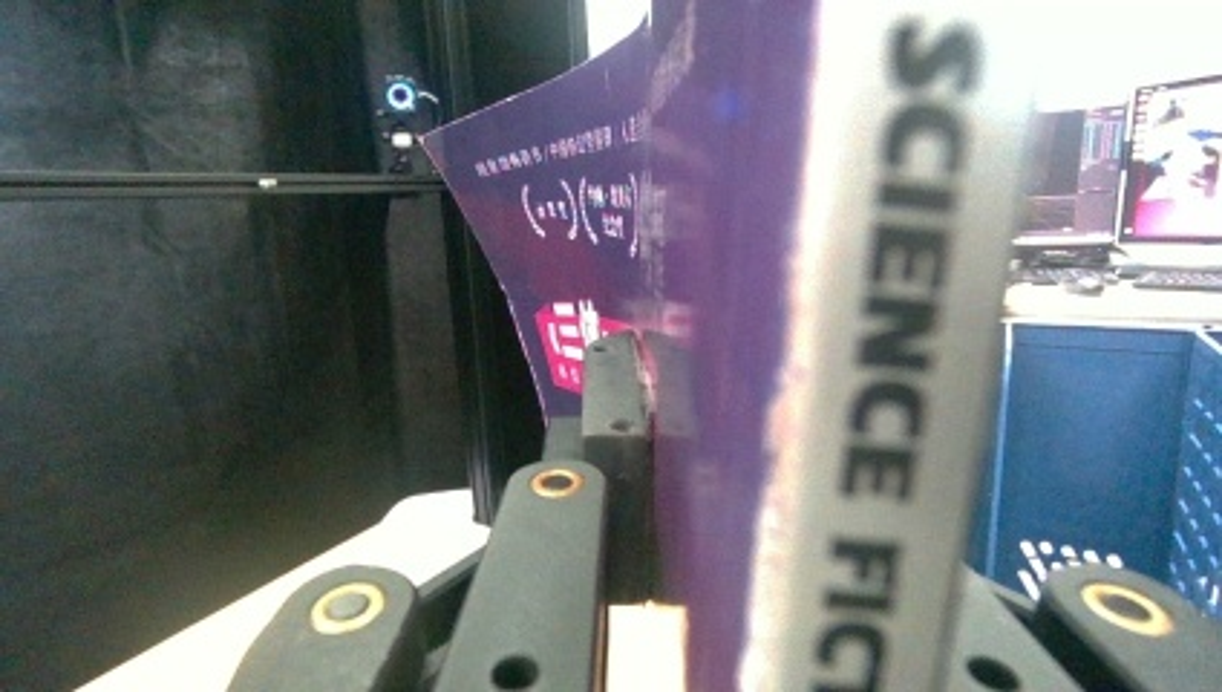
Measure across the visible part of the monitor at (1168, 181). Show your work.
True span ≈ 36.1 cm
Endpoints: (1168, 82), (1168, 240)
Apparent span = 240 - 82 = 158 px
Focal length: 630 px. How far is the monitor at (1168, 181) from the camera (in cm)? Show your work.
Distance = focal length · true span / apparent span = 630 · 36.1 / 158 = 143.9 cm
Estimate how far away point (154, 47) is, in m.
1.118
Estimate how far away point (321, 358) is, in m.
1.409
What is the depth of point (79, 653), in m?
1.075
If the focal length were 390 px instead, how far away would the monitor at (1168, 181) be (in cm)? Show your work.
Distance = focal length · true span / apparent span = 390 · 36.1 / 158 = 89.1 cm
